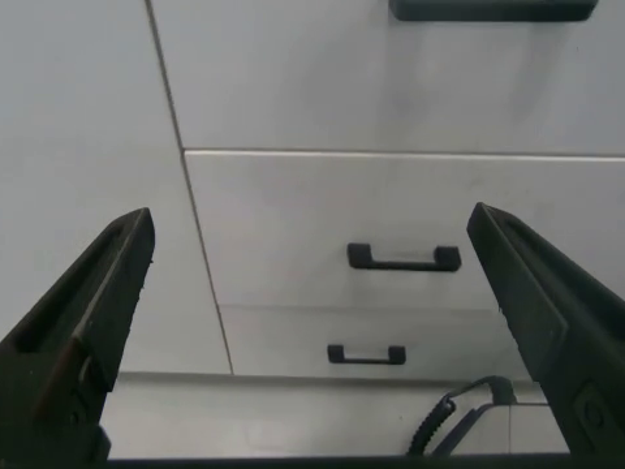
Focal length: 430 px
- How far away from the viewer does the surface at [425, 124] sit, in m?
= 0.306
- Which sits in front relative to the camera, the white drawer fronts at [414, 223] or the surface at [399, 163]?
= surface at [399, 163]
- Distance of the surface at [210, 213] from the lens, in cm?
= 36.8
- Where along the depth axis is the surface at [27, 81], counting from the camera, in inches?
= 10.4
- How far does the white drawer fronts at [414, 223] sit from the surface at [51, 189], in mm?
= 313
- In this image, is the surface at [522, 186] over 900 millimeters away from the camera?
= no
